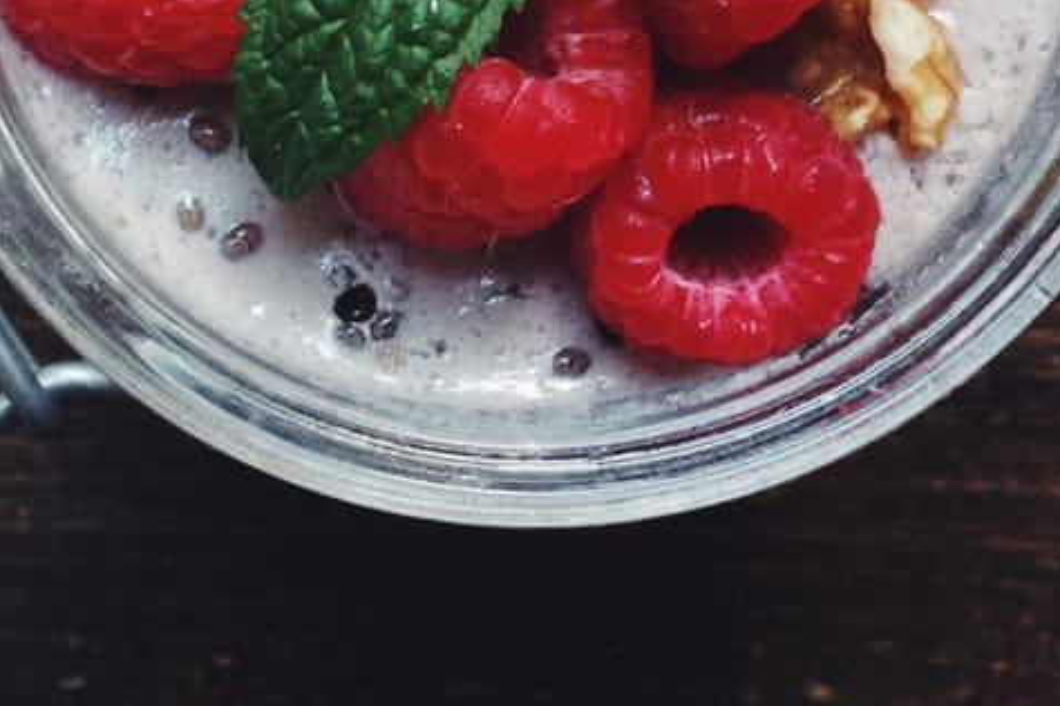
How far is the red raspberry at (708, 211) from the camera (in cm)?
22.7
